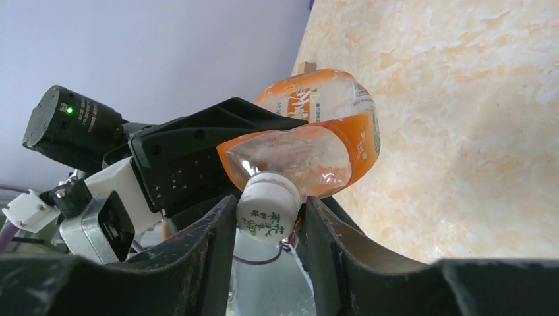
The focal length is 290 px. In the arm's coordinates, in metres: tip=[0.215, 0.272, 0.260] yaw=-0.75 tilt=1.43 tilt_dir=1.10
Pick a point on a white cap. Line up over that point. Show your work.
White cap: at (268, 205)
Spot straight below the gripper: (519, 231)
Error right in the picture ≈ 0.011 m (measured in the arm's xy plane; from this camera angle, the point appears left of the landing spot)
Error up in the picture ≈ -0.006 m (measured in the arm's xy plane; from this camera angle, the point appears above the landing spot)
Picture right, in the arm's axes = (cos(yaw), sin(yaw)) = (cos(-0.75), sin(-0.75)) = (0.732, -0.682)
Picture up, in the arm's axes = (-sin(yaw), cos(yaw)) = (0.682, 0.732)
Move = error right × picture right + error up × picture up = 0.011 × (0.732, -0.682) + (-0.006) × (0.682, 0.732) = (0.004, -0.012) m
Goal = tip + move = (0.215, 0.272) + (0.004, -0.012) = (0.219, 0.260) m
Distance to move = √(0.004² + (-0.012)²) = 0.013 m
Lined up before moving (within 0.02 m)? 0.013 < 0.02, so yes
